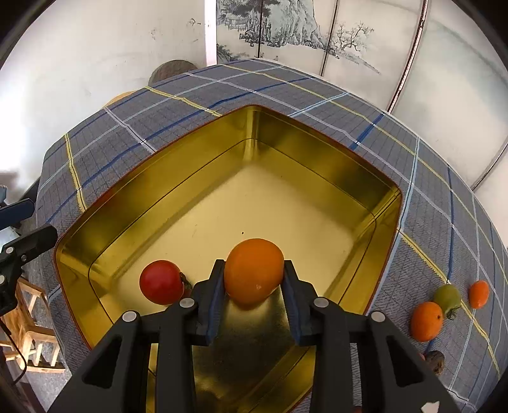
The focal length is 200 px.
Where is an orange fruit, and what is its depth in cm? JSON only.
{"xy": [254, 264], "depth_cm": 10.1}
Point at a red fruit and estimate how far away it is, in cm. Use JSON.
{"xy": [161, 284], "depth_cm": 10.8}
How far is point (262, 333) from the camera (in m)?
0.118
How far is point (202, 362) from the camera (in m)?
0.103
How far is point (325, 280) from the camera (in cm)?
14.0
